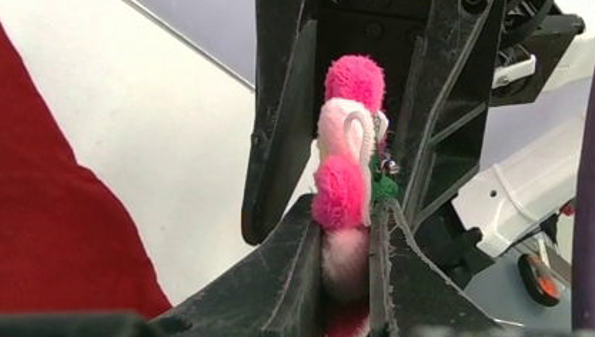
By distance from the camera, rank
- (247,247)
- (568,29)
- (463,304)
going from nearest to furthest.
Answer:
(463,304), (568,29), (247,247)

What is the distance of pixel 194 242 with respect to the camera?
0.540m

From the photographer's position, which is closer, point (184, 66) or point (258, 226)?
point (258, 226)

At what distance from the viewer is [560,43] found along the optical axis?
1.066 feet

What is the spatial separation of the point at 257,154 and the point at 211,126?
1.622ft

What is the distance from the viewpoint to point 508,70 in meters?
0.312

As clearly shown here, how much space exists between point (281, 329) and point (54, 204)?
0.430 meters

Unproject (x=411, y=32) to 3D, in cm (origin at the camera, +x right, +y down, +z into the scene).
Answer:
(3.9, -4.6, 20.6)

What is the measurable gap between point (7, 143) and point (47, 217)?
0.067m

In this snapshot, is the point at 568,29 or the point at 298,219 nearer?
the point at 298,219

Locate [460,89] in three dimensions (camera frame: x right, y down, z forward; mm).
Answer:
(56, -27, 206)

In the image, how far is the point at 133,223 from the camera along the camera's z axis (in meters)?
0.493

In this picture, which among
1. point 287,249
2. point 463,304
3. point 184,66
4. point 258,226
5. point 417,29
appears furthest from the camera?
point 184,66

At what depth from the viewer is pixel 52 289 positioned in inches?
16.85

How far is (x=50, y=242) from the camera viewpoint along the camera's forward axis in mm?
448

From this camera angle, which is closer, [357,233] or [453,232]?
[357,233]

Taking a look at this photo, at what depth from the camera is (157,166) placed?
1.867ft

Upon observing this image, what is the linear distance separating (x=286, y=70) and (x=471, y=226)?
0.390 m

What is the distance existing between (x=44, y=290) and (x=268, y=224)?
301mm

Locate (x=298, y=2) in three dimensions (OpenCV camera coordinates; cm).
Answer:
(0.1, -5.1, 18.9)

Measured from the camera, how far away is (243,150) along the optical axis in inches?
26.23

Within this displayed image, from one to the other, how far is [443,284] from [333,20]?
13.9 cm

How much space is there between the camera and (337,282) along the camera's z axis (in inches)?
4.47
